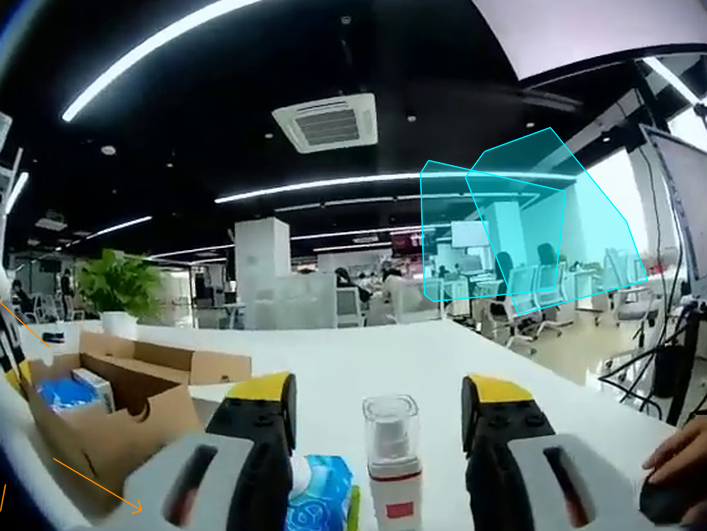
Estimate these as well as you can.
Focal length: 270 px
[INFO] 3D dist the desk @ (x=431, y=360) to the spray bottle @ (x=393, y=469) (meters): 0.48
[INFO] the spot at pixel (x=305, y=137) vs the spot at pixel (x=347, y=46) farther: spot at pixel (x=305, y=137)
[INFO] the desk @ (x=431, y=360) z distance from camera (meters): 0.55
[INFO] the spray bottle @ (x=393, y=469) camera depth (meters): 0.11
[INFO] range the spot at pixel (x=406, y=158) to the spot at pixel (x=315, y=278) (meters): 2.97
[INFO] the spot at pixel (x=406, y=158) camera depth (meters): 3.59
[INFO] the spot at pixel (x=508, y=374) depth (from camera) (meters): 0.38
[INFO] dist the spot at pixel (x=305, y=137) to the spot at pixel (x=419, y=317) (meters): 2.18
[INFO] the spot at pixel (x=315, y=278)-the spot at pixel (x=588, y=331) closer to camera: spot at pixel (x=315, y=278)
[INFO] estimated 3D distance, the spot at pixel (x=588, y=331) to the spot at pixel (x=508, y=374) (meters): 3.67
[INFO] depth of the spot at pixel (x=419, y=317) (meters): 2.48
